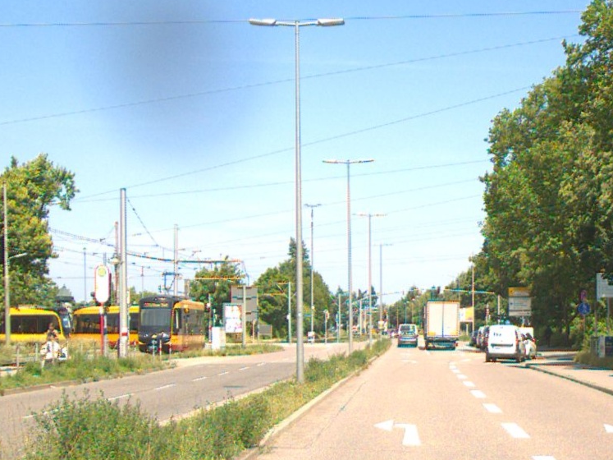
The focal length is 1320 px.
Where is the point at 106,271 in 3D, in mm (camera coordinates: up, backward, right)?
(-1547, -52047, -7727)

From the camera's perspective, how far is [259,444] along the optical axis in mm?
16256

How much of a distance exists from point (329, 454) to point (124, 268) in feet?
140

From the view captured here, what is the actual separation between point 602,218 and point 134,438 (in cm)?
5008

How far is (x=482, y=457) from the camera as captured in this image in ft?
52.4

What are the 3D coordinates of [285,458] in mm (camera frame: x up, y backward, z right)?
(-2589, -15707, -258)

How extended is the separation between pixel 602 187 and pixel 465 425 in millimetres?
44806

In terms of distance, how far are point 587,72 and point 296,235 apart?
24.3 m

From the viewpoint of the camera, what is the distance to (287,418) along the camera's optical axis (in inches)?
833

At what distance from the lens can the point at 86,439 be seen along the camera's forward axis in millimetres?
13884

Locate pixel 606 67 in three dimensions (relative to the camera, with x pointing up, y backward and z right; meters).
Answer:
(6.35, -54.12, 12.30)

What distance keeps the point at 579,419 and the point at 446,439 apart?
5.29 m

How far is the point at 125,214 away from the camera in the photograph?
5841cm

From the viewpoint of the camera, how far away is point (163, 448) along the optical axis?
13.9m

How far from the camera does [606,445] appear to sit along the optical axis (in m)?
17.9

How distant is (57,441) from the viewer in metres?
13.7

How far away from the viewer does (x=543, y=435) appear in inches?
767
